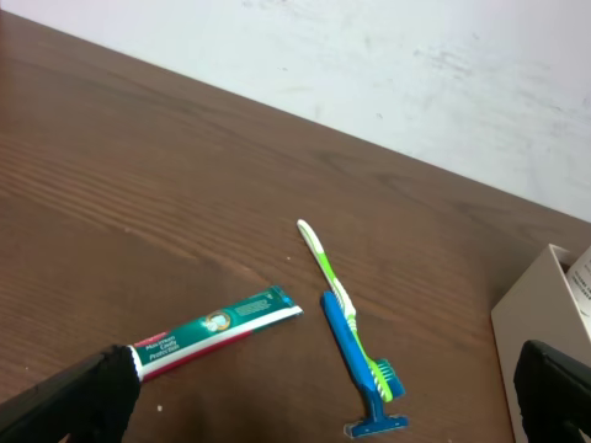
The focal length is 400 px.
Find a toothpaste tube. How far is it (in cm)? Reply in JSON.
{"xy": [175, 346], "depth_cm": 23.6}
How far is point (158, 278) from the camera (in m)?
0.295
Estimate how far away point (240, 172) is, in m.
0.438
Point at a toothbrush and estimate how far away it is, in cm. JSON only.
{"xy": [385, 380], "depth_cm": 27.2}
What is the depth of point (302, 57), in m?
0.553
